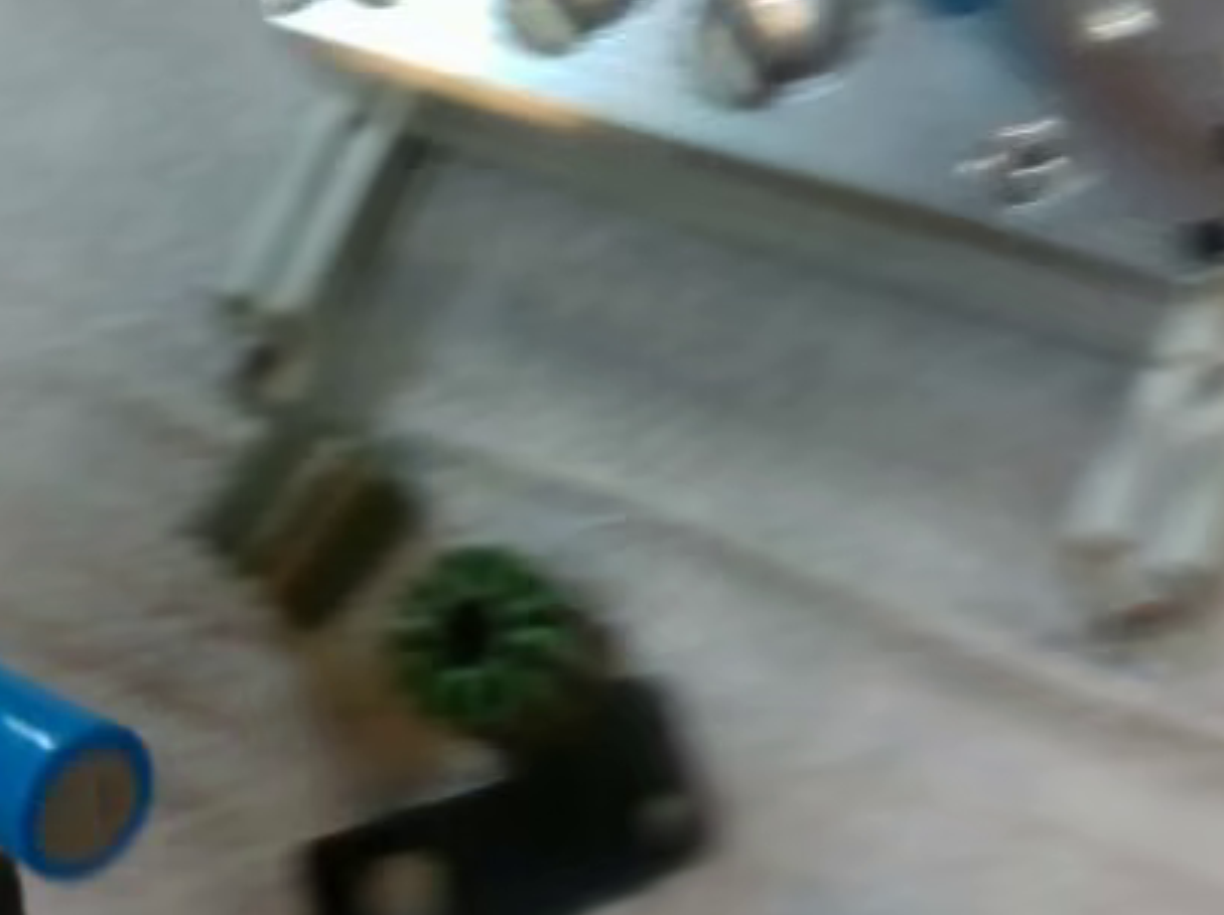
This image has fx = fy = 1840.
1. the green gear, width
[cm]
4.3 cm
